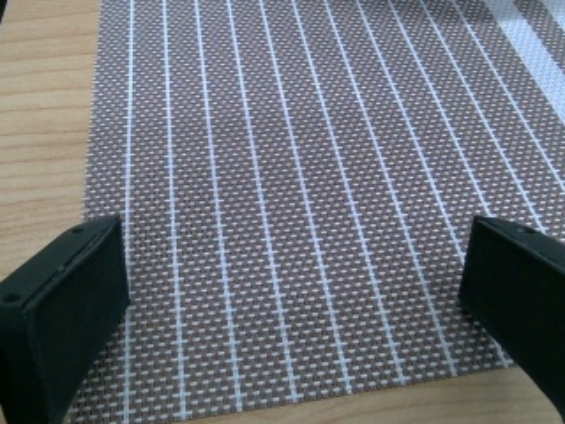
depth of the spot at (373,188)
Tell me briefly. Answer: Depth: 0.115 metres.
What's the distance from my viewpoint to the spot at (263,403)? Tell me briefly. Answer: Around 0.087 metres.
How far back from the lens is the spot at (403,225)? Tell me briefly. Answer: The depth is 0.109 metres.
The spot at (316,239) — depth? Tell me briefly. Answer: Depth: 0.106 metres.
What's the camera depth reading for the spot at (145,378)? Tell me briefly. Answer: It's roughly 0.088 metres from the lens.
